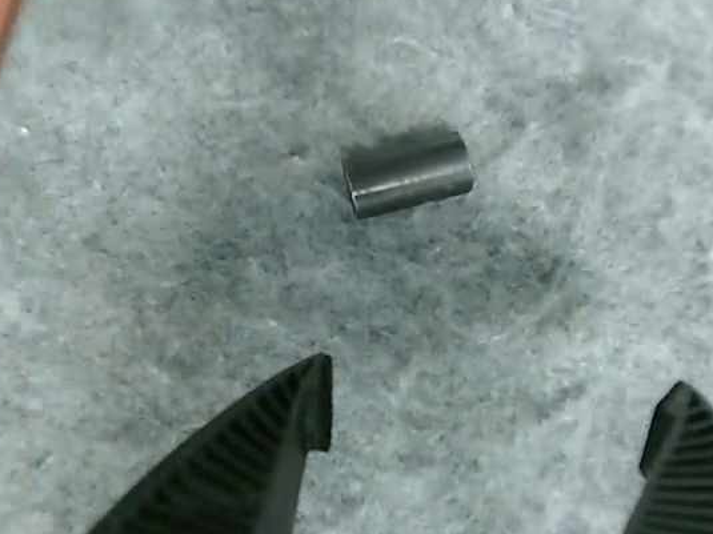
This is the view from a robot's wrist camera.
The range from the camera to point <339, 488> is 6.1 inches.
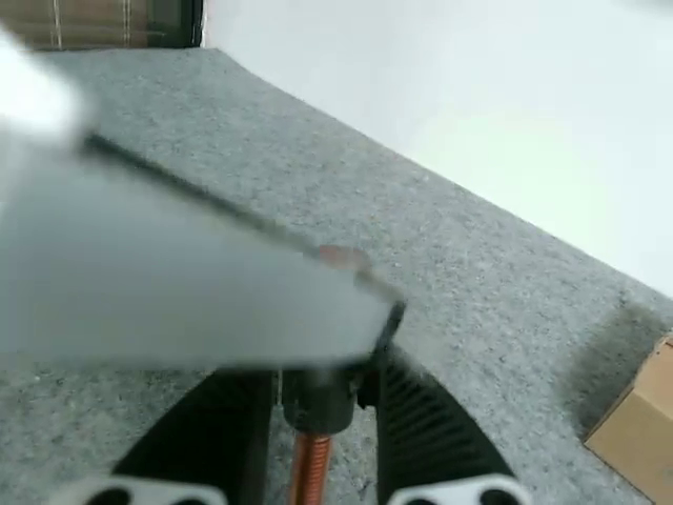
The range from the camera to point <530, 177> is 18.2 inches.
